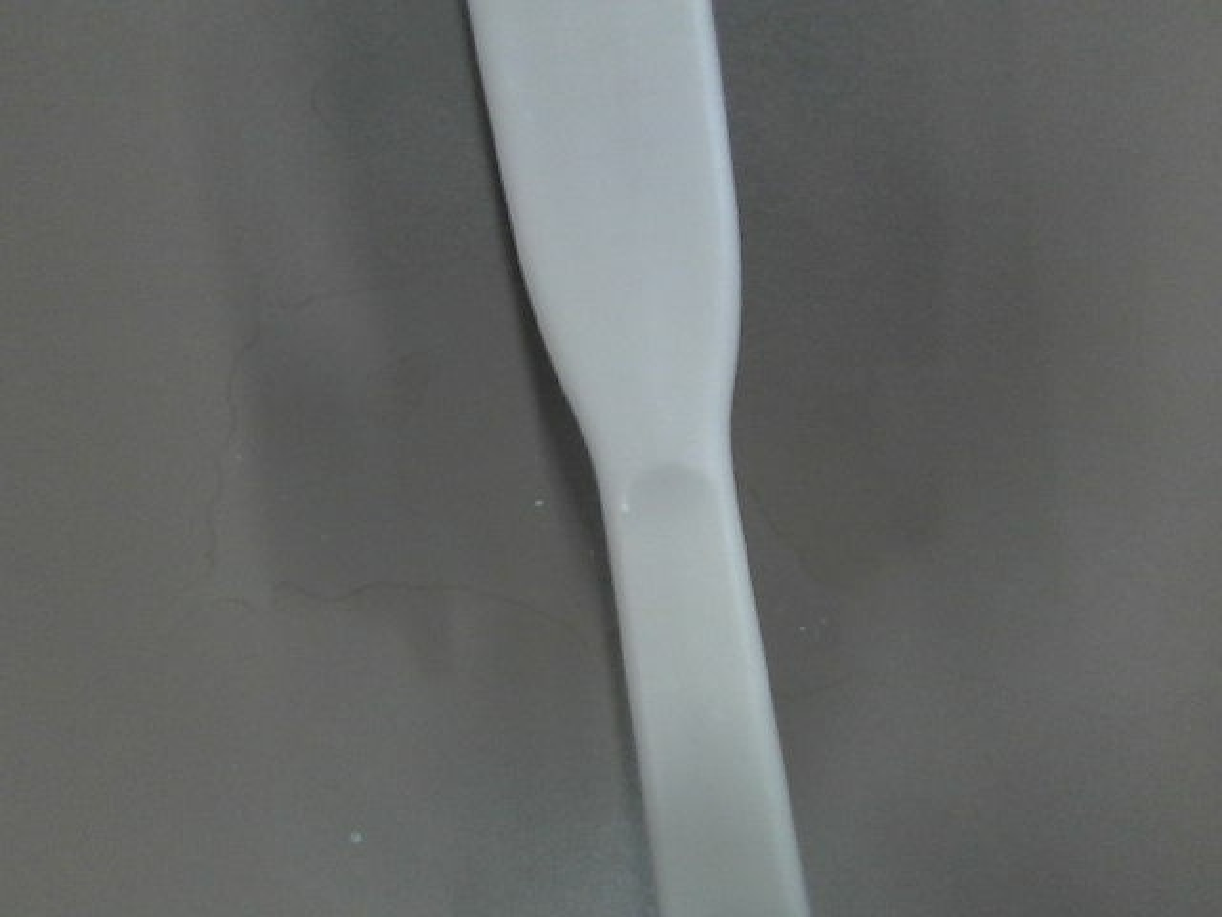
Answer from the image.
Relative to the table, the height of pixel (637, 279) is 5.3cm.
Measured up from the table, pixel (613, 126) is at 5.3cm.
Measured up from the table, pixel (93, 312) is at 0.0cm.
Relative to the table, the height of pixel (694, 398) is 5.4cm.
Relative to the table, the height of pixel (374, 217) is 0.0cm.
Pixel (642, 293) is 5.3cm above the table.
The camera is 20.6cm above the table.
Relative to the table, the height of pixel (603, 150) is 5.3cm.
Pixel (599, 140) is 5.3cm above the table.
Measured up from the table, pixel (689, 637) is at 6.0cm.
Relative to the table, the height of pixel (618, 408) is 5.5cm.
